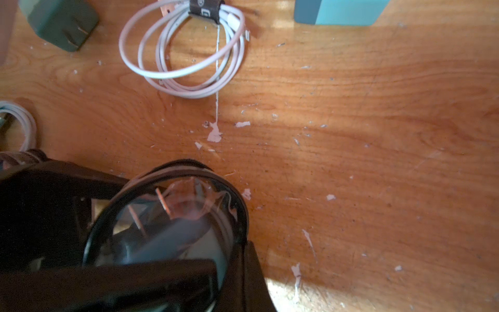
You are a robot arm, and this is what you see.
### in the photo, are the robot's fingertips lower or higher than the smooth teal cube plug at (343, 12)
lower

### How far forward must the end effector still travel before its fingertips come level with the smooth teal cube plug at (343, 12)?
6cm

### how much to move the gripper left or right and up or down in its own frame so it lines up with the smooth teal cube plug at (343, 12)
5cm to the right / 11cm up

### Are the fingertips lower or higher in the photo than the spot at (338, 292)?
higher

